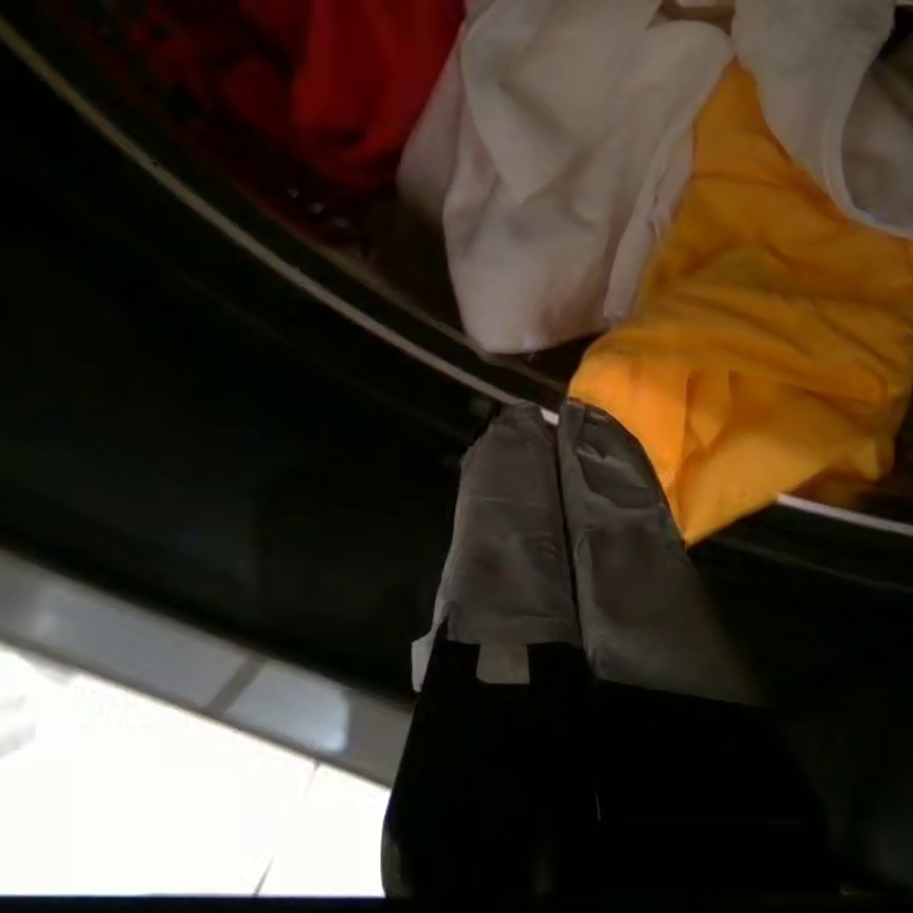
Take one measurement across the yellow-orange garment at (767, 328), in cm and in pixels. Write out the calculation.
Physical size: about 8.5 cm
Endpoints: (647, 271), (908, 396)
Apparent size = sqrt((908 - 647)^2 + (396 - 271)^2) = 289 px
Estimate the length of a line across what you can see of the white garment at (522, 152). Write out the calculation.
Physical size: about 8.7 cm
Endpoints: (426, 109), (669, 218)
Apparent size = sqrt((669 - 426)^2 + (218 - 109)^2) = 266 px
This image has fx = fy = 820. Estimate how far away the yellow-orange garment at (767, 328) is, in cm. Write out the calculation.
Distance from the camera = focal length * physical size / apparent size = 820 * 8.5 / 289 = 24.1 cm
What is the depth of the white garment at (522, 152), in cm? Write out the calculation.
Distance from the camera = focal length * physical size / apparent size = 820 * 8.7 / 266 = 26.8 cm
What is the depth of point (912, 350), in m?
0.24
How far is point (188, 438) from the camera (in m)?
0.22
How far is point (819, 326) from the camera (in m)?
0.23
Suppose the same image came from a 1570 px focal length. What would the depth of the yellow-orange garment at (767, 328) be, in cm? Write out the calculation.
Distance from the camera = focal length * physical size / apparent size = 1570 * 8.5 / 289 = 46.2 cm
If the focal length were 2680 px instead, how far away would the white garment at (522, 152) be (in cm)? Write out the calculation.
Distance from the camera = focal length * physical size / apparent size = 2680 * 8.7 / 266 = 87.7 cm
